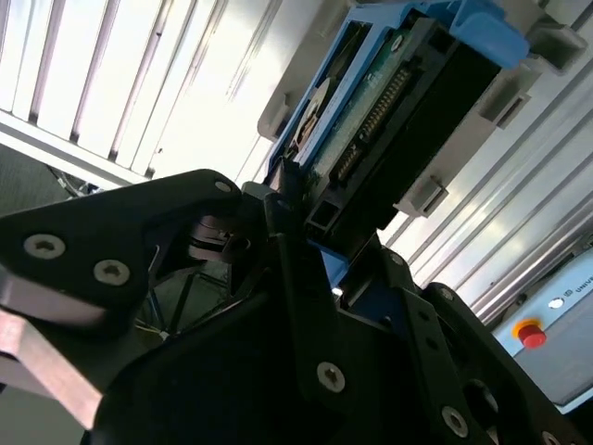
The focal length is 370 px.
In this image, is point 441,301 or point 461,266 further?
point 461,266

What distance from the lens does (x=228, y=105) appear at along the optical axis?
1.175 feet

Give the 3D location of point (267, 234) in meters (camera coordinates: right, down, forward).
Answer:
(-0.008, 0.004, 0.103)

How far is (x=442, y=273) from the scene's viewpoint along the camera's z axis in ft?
1.535

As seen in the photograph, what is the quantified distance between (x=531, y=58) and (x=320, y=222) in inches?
11.74

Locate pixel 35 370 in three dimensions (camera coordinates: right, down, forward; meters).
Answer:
(-0.045, 0.026, 0.063)

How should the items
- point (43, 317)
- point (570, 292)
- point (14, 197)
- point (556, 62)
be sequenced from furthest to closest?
point (14, 197)
point (570, 292)
point (556, 62)
point (43, 317)

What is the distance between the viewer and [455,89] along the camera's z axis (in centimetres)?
9.6

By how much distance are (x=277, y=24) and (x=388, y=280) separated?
0.288m

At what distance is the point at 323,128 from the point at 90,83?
0.307m

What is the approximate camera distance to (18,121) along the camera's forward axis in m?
0.360

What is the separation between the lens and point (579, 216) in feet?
1.404

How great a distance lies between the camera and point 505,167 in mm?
395

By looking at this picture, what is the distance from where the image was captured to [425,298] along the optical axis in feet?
0.387

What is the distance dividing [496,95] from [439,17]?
0.298 m

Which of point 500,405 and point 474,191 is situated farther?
point 474,191

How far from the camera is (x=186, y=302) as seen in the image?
1518mm

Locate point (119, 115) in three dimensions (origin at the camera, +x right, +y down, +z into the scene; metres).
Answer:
(-0.174, -0.104, 0.362)

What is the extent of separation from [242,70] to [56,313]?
1.053 ft

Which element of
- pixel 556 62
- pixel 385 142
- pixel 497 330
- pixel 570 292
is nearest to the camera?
pixel 385 142

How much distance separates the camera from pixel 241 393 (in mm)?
62

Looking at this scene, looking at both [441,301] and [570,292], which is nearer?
[441,301]

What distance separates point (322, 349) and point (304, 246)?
0.109 feet
